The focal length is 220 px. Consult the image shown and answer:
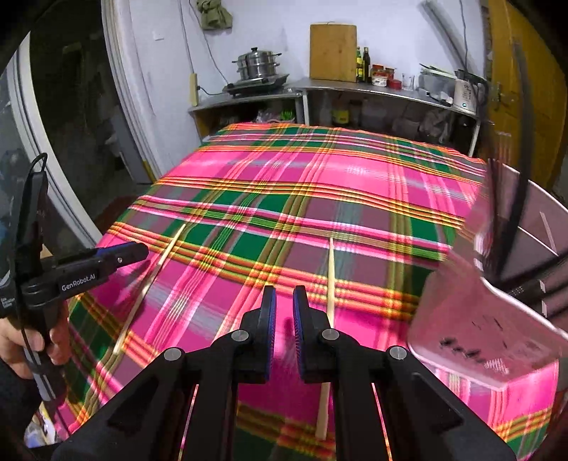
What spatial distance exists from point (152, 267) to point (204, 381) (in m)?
0.236

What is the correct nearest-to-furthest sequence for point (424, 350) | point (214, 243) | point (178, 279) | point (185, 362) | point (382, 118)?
point (185, 362), point (424, 350), point (178, 279), point (214, 243), point (382, 118)

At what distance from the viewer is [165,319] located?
0.194 metres

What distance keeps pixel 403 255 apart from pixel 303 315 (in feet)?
0.556

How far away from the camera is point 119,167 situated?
86.19 inches

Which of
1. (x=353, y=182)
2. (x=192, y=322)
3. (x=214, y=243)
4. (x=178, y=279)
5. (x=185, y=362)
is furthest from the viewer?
(x=353, y=182)

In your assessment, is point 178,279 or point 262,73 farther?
point 262,73

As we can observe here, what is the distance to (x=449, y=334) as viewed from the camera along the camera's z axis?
108 mm

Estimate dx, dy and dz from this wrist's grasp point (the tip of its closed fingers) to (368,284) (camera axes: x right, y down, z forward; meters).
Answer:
(0.082, 0.008, 0.066)

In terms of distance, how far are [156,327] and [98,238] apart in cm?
101.6

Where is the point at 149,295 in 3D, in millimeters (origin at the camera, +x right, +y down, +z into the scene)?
(-154, 67, 215)

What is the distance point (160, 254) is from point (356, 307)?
0.801 feet

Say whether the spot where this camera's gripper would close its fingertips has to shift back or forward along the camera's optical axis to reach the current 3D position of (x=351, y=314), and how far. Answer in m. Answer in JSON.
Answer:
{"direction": "forward", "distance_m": 0.049}

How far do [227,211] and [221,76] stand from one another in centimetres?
158.3

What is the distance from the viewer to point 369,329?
0.543 feet

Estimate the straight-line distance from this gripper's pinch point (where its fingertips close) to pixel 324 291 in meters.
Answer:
0.080

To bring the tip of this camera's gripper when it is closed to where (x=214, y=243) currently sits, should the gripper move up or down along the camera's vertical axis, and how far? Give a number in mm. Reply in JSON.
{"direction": "up", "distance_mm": 30}

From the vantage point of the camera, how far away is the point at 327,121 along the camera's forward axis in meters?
1.300

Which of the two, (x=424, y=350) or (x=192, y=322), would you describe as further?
(x=192, y=322)

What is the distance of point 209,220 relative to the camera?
0.957 ft

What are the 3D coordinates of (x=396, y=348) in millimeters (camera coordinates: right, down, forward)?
(43, 42, 67)

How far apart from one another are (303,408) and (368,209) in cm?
23.2

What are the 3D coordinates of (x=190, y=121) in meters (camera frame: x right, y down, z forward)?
(-0.592, -0.753, 1.182)

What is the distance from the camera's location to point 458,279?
0.323ft

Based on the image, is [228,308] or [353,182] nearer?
[228,308]

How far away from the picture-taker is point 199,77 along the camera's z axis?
3.575 ft

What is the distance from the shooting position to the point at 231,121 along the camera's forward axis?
1273mm
